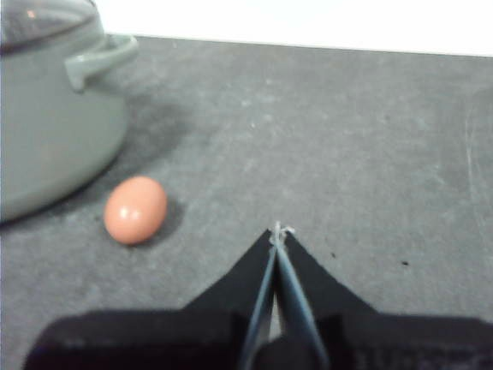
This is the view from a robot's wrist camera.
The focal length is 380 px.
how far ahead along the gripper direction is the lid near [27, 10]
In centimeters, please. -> About 29.5 centimeters.
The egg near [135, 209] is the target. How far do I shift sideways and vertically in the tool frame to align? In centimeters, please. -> Move the gripper 10.5 centimeters to the left and 6.0 centimeters down.
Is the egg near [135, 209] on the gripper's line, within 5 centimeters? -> No
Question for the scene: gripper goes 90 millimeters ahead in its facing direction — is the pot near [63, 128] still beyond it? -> Yes
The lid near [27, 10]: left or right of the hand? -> Hmm, left.
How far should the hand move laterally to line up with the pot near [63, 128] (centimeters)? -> My estimate is 16.5 centimeters to the left.
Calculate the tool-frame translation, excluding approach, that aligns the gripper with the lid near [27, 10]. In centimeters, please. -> The alignment correction needed for the lid near [27, 10] in the end effector's frame is 24.9 centimeters to the left and 7.5 centimeters up.
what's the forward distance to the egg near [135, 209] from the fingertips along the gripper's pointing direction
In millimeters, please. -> 135 millimeters ahead.
